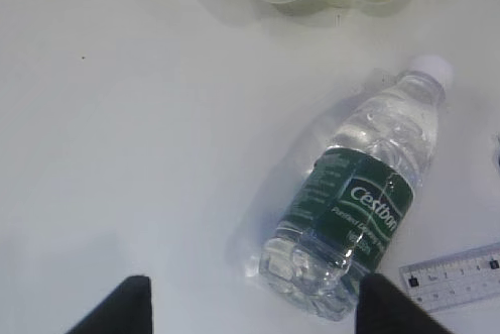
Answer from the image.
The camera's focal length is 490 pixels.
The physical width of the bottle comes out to 5.6 cm.
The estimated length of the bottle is 18.0 cm.
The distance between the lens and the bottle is 26.2 cm.
